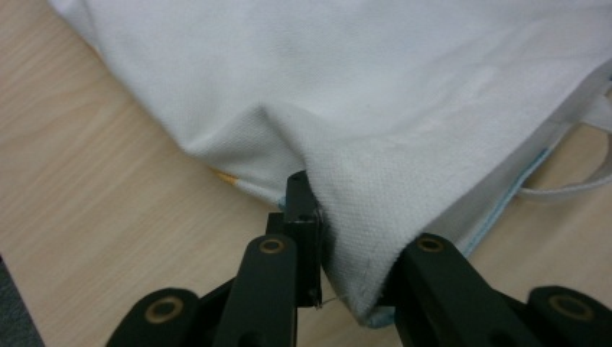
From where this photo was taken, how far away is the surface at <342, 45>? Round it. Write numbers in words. sixteen centimetres
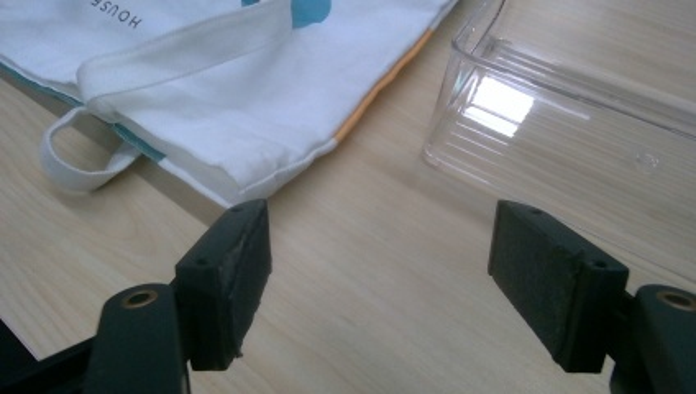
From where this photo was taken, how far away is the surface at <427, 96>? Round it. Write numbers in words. twenty-five centimetres
